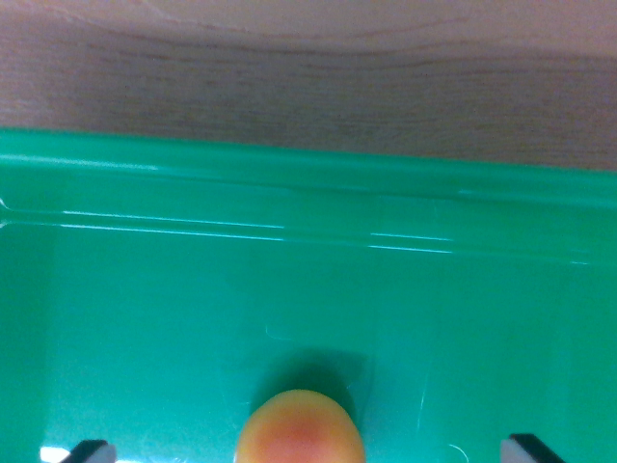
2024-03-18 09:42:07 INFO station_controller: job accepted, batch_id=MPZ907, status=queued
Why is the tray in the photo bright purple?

It is not purple; it is green.

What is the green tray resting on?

The green tray is resting on a wooden surface.

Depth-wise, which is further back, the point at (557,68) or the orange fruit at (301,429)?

The point at (557,68)

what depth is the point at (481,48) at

Roughly 30.9 centimeters

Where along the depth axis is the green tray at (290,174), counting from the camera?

Roughly 18.3 centimeters

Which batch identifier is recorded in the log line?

MPZ907

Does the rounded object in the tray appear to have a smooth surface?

Yes, it appears smooth.

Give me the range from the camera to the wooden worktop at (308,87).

Roughly 31.0 centimeters

